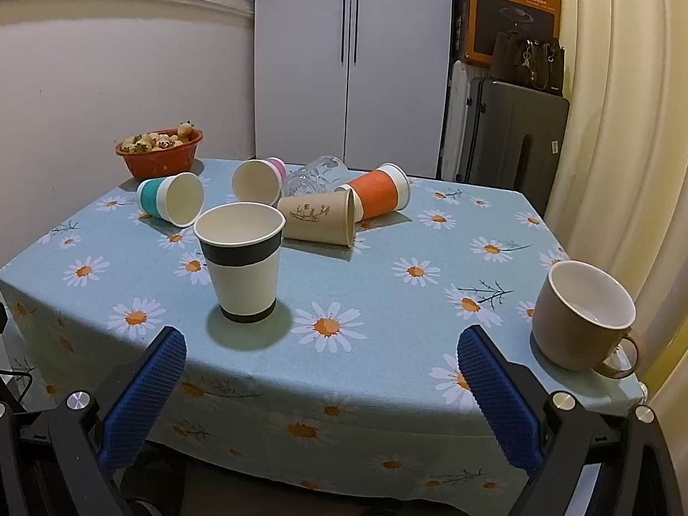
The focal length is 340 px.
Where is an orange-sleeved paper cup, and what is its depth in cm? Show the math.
Pixel: (379, 193)
Endpoints: (368, 173), (388, 212)
Apparent size = √((388 − 368)² + (212 − 173)²) = 44 px
Actual size ≈ 6.2 cm
Depth = focal length × actual size ÷ apparent size = 340 × 6.2 ÷ 44 = 47.9 cm
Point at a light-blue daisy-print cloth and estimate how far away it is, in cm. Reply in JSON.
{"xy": [346, 392], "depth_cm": 23.8}
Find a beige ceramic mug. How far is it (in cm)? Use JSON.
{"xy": [576, 298], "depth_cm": 27.4}
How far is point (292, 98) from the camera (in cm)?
170.4
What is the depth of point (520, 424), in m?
0.064
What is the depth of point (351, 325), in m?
0.301
